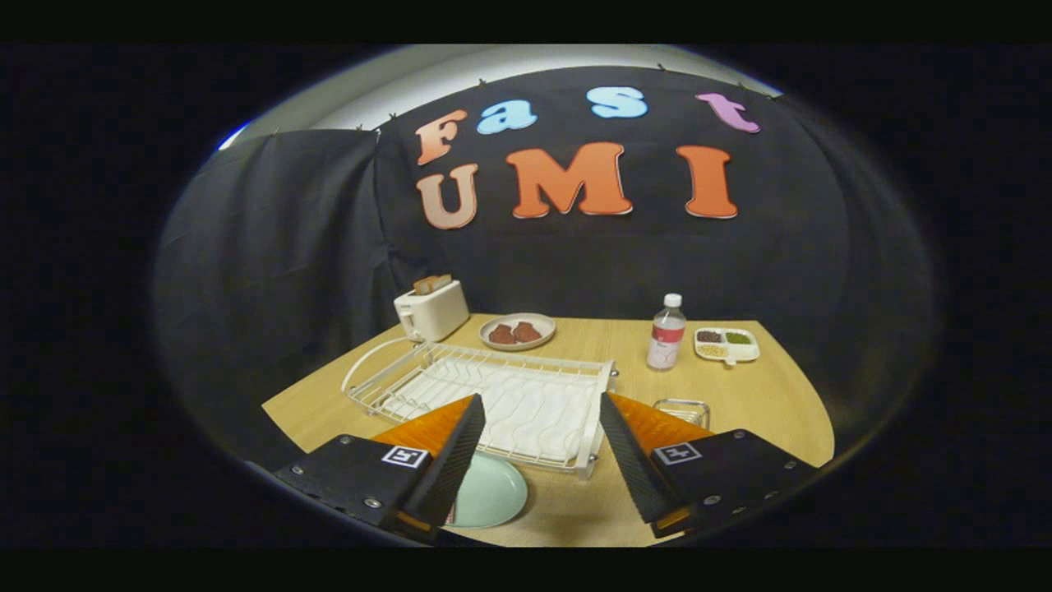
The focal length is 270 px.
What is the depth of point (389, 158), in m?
0.925
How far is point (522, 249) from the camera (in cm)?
86.1
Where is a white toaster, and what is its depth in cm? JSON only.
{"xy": [432, 313], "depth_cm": 67.3}
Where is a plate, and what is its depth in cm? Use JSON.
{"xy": [542, 321], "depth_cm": 73.6}
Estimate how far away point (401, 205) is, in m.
0.997
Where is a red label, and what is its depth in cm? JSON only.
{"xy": [666, 335], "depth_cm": 43.4}
